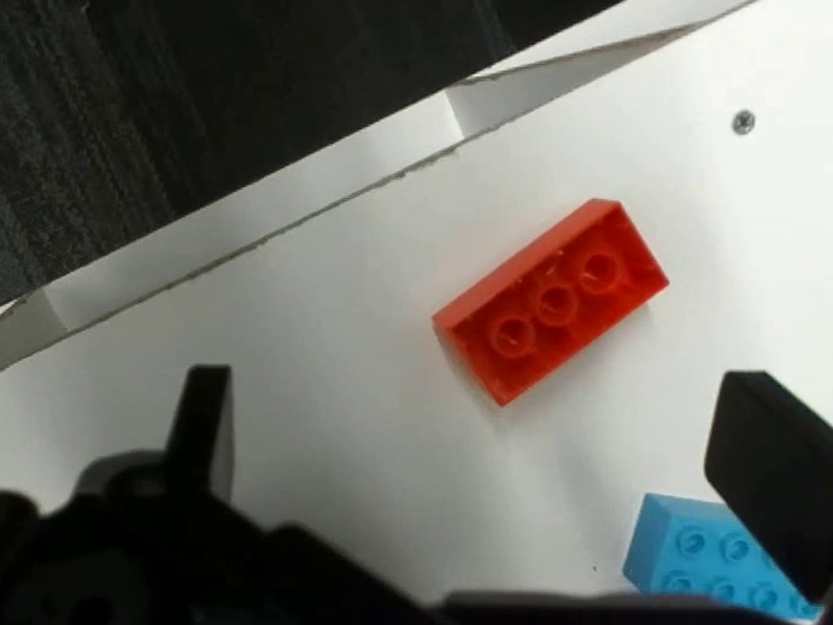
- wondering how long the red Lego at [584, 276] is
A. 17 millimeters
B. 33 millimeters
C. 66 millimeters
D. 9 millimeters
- C
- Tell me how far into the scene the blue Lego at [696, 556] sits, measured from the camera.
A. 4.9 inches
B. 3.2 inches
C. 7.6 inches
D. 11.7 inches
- D
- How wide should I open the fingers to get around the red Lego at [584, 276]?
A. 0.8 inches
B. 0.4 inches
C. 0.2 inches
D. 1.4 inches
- D
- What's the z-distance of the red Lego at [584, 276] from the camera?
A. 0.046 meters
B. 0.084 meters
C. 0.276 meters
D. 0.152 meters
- C
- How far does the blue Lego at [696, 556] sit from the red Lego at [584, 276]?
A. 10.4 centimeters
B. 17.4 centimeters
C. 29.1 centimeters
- A
